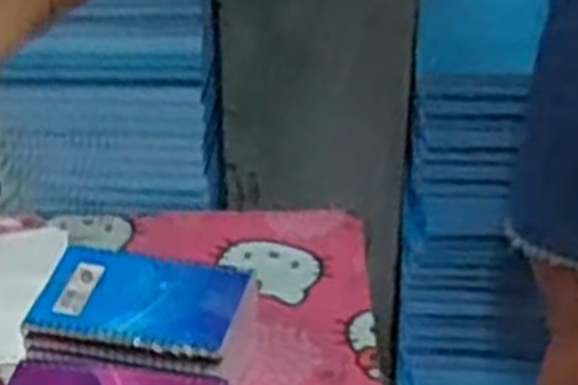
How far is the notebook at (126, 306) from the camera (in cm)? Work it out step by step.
Endpoints: (40, 293), (239, 321)
Actual size ≈ 12.9 cm
Size in pixels = √((239 − 40)² + (321 − 293)²) = 201 px
Focal length ≈ 1060 px
Depth = focal length × actual size / size in pixels = 1060 × 12.9 / 201 = 68.0 cm
